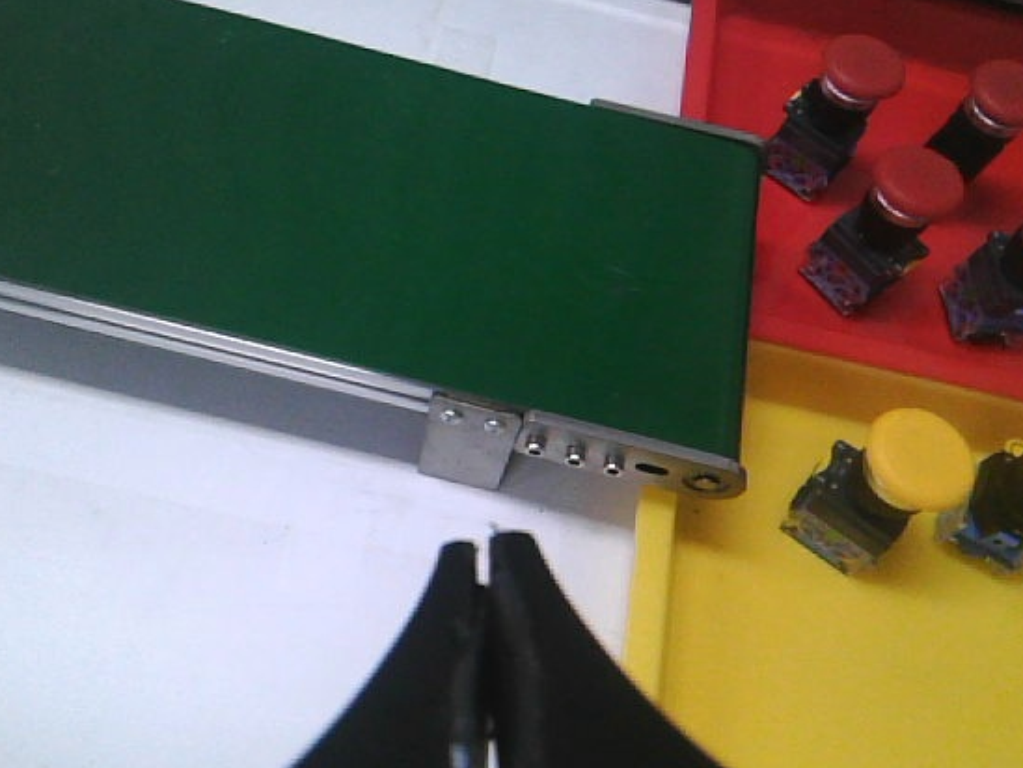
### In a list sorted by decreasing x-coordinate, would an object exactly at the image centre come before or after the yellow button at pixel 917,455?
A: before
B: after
B

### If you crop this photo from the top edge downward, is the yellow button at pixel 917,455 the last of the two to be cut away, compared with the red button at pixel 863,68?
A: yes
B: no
A

